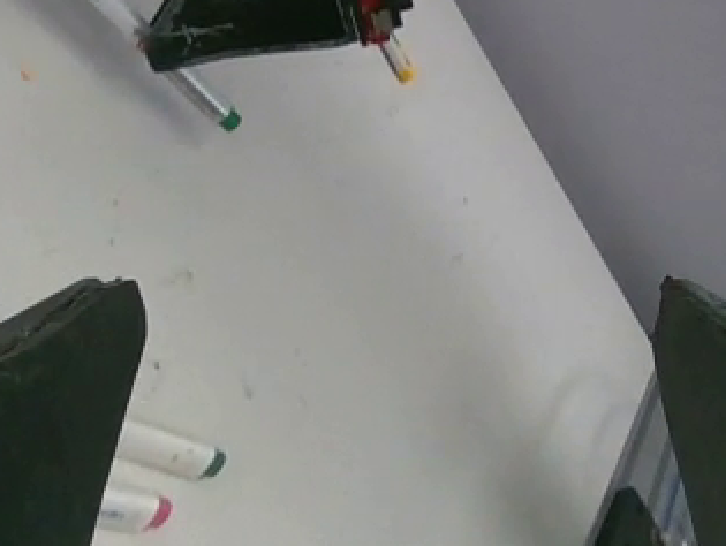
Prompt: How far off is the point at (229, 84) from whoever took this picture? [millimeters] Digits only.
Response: 418

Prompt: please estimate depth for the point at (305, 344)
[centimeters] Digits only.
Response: 39.0

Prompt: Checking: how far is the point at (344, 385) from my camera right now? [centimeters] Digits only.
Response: 39.8

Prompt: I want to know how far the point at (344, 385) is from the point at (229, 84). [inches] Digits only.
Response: 5.8

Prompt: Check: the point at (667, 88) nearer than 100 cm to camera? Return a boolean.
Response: true

